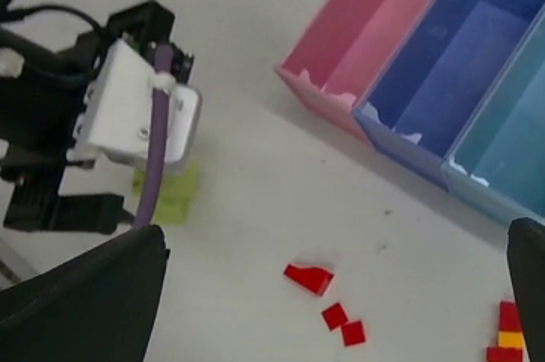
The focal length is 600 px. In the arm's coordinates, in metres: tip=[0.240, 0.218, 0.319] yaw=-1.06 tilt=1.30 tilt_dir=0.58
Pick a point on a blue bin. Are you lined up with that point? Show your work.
Blue bin: at (520, 153)
Where the gripper would land if lowered vertically: (455, 353)
Gap right in the picture ≈ 0.059 m
Gap up in the picture ≈ 0.141 m
Picture right, in the arm's axes = (cos(yaw), sin(yaw)) = (cos(-1.06), sin(-1.06)) = (0.489, -0.872)
Picture up, in the arm's axes = (-sin(yaw), cos(yaw)) = (0.872, 0.489)
Move = gap right × picture right + gap up × picture up = 0.059 × (0.489, -0.872) + 0.141 × (0.872, 0.489) = (0.152, 0.018) m
Target = tip + move = (0.240, 0.218) + (0.152, 0.018) = (0.392, 0.236) m
Distance to move = √(0.152² + 0.018²) = 0.153 m
Lined up (within 0.02 m)? 0.153 ≥ 0.02, so no
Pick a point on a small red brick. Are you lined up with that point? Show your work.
Small red brick: at (334, 315)
Where the gripper would land if lowered vertically: (455, 353)
Gap right in the picture ≈ -0.088 m
Gap up in the picture ≈ 0.030 m
Picture right, in the arm's axes = (cos(yaw), sin(yaw)) = (cos(-1.06), sin(-1.06)) = (0.489, -0.872)
Picture up, in the arm's axes = (-sin(yaw), cos(yaw)) = (0.872, 0.489)
Move = gap right × picture right + gap up × picture up = -0.088 × (0.489, -0.872) + 0.030 × (0.872, 0.489) = (-0.017, 0.091) m
Target = tip + move = (0.240, 0.218) + (-0.017, 0.091) = (0.223, 0.309) m
Distance to move = √((-0.017)² + 0.091²) = 0.093 m
Lined up (within 0.02 m)? 0.093 ≥ 0.02, so no
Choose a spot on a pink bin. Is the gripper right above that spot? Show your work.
Pink bin: at (351, 39)
Where the gripper would land if lowered vertically: (455, 353)
Gap right in the picture ≈ -0.067 m
Gap up in the picture ≈ 0.255 m
Picture right, in the arm's axes = (cos(yaw), sin(yaw)) = (cos(-1.06), sin(-1.06)) = (0.489, -0.872)
Picture up, in the arm's axes = (-sin(yaw), cos(yaw)) = (0.872, 0.489)
Move = gap right × picture right + gap up × picture up = -0.067 × (0.489, -0.872) + 0.255 × (0.872, 0.489) = (0.190, 0.183) m
Target = tip + move = (0.240, 0.218) + (0.190, 0.183) = (0.430, 0.401) m
Distance to move = √(0.190² + 0.183²) = 0.264 m
Lined up (within 0.02 m)? 0.264 ≥ 0.02, so no
